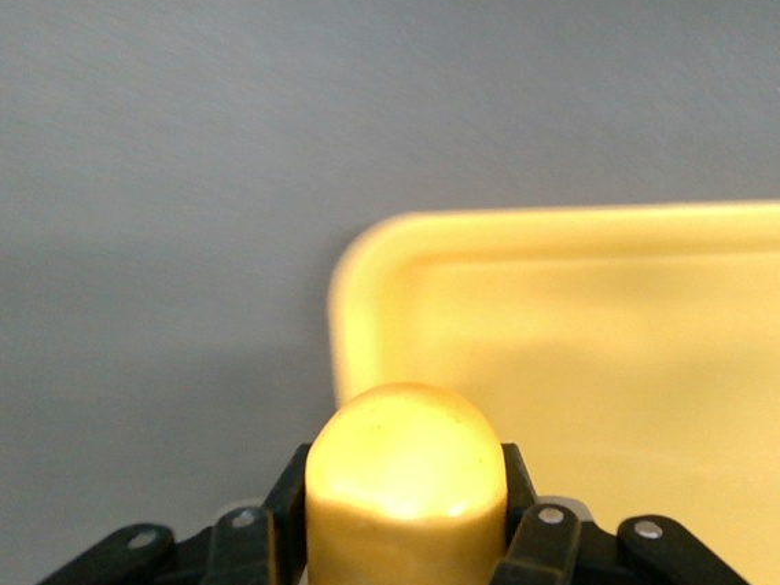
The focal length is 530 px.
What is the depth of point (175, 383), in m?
0.24
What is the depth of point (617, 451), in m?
0.26
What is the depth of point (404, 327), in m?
0.23
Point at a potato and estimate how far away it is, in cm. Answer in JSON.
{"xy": [404, 486], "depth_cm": 12.4}
